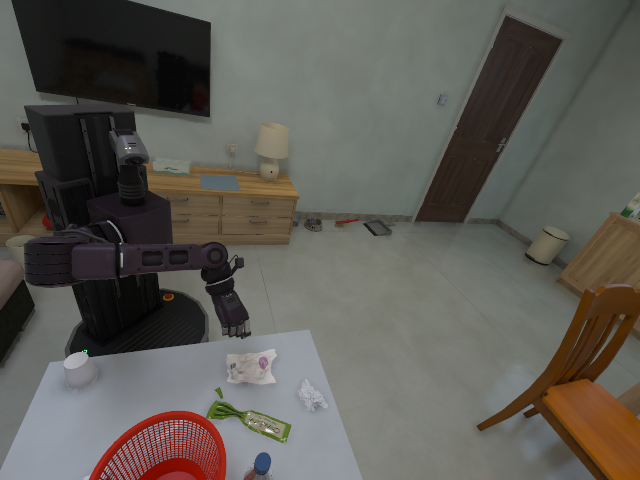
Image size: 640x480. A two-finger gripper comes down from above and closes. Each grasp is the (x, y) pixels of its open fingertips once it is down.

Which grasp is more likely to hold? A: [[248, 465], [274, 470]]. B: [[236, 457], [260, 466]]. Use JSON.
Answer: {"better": "A", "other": "finger_hits_object"}

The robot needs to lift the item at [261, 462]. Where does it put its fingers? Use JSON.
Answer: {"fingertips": [[248, 465], [273, 471]]}

